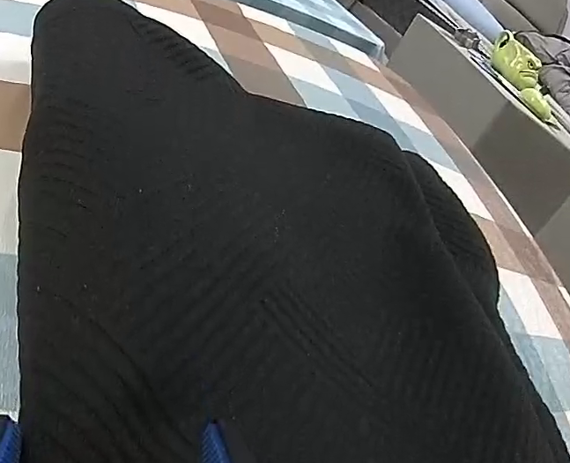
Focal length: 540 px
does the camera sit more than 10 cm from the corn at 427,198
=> The camera can't see the corn from here.
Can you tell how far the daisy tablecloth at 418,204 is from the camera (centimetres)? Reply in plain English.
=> I can't spot any daisy tablecloth.
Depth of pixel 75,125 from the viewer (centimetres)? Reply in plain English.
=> Close to 20.7 cm.
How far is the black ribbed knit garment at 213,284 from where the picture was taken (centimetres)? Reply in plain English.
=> About 19.2 cm.
